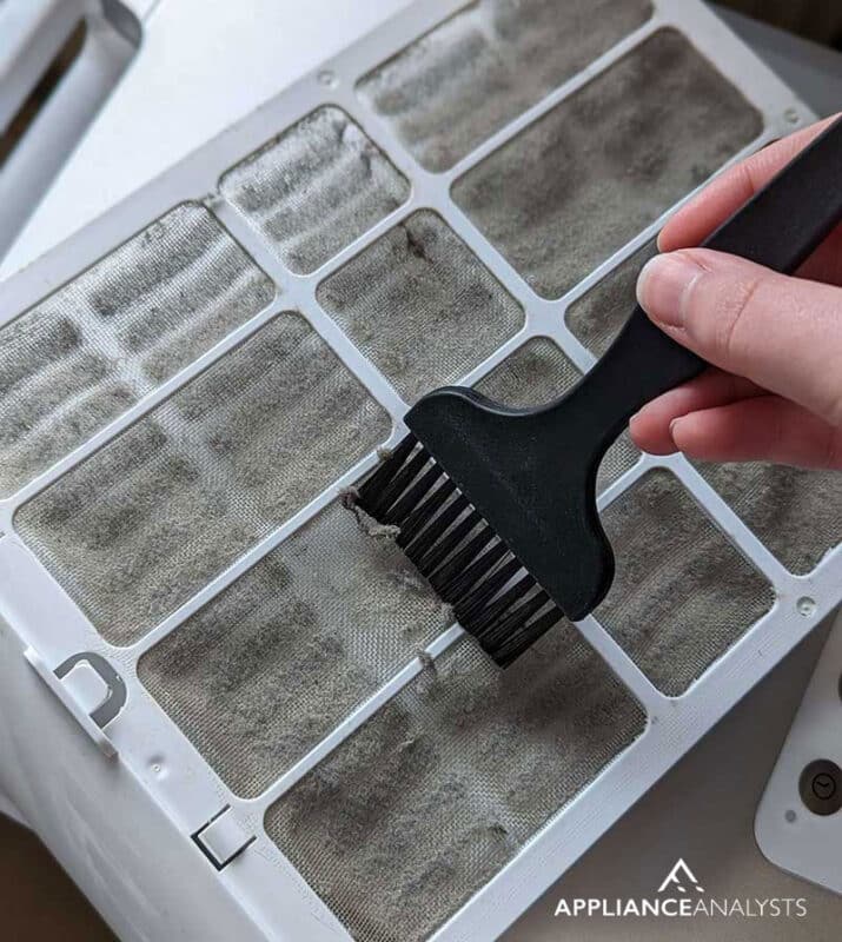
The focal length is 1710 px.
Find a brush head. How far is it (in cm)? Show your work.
Position in the image: (495, 517)
Edges: (422, 399), (561, 616)
Size in the image = sqrt((561 - 422)^2 + (616 - 399)^2) = 258 px
Real size ≈ 5.5 cm
Distance from the camera = focal length * real size / size in the image = 1710 * 5.5 / 258 = 36.5 cm
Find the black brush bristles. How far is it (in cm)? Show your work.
Position in the image: (458, 552)
Edges: (383, 463), (531, 644)
Size in the image = sqrt((531 - 383)^2 + (644 - 463)^2) = 234 px
Real size ≈ 5.1 cm
Distance from the camera = focal length * real size / size in the image = 1710 * 5.1 / 234 = 37.3 cm
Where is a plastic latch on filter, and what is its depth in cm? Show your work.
Position in the image: (85, 691)
Edges: (33, 648), (117, 754)
Size in the image = sqrt((117 - 33)^2 + (754 - 648)^2) = 135 px
Real size ≈ 2.8 cm
Distance from the camera = focal length * real size / size in the image = 1710 * 2.8 / 135 = 35.5 cm
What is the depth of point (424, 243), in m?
0.40
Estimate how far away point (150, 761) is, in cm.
35.6
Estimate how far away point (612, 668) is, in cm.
37.7
